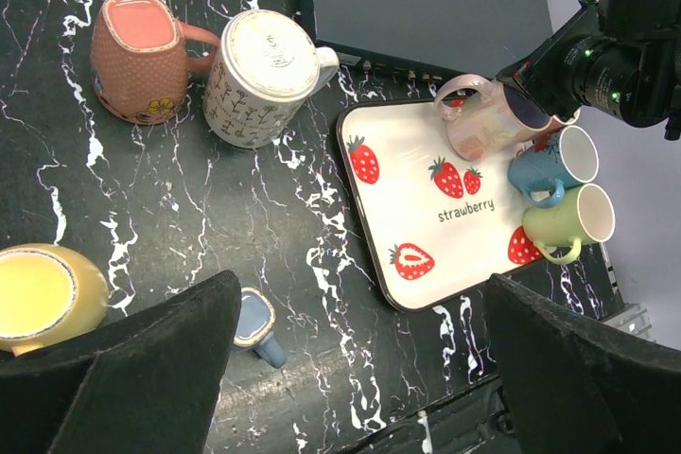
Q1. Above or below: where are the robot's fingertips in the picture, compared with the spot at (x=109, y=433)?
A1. above

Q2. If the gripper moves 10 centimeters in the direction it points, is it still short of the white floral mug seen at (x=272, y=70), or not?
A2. yes

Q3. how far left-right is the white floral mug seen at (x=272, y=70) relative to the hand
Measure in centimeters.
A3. left 7.7 centimeters

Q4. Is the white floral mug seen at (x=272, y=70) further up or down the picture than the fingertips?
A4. up

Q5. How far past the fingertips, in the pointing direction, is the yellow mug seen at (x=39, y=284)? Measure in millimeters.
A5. around 53 millimeters

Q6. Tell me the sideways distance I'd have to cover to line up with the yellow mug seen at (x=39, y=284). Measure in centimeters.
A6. left 20.1 centimeters

